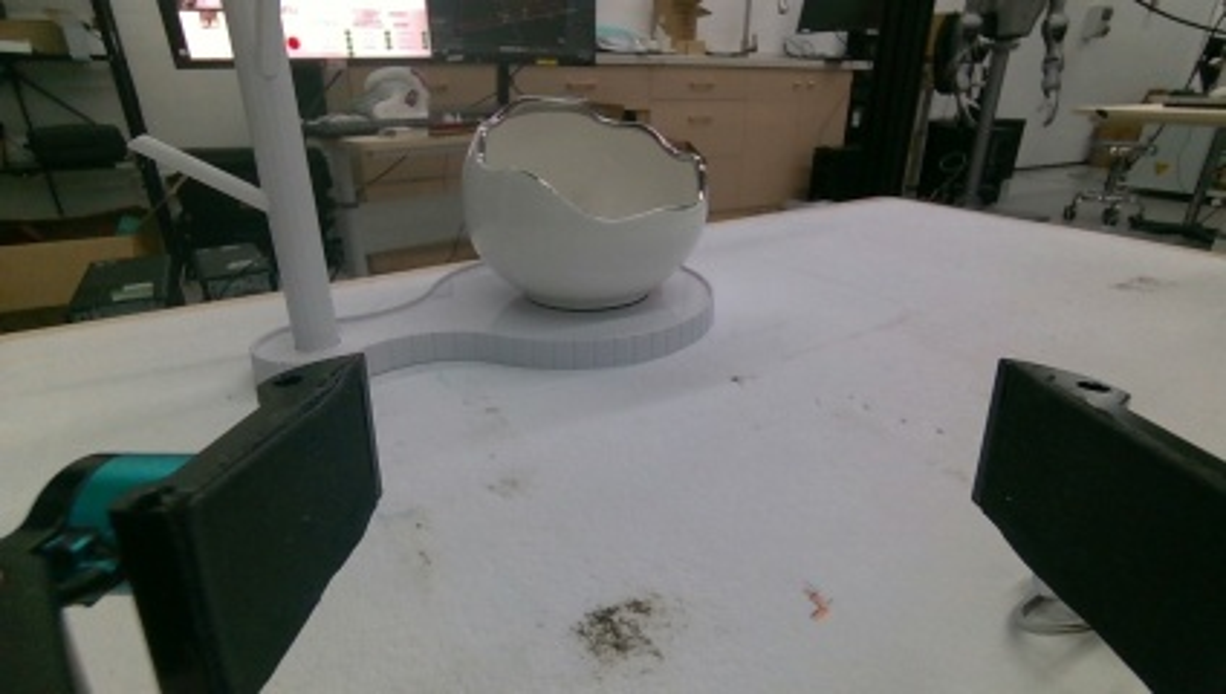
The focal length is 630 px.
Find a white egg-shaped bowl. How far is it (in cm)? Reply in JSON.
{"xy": [597, 238], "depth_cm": 30.3}
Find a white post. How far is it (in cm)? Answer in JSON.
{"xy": [279, 154], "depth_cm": 26.1}
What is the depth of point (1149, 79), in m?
3.502
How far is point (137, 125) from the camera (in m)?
2.055
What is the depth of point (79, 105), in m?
2.124
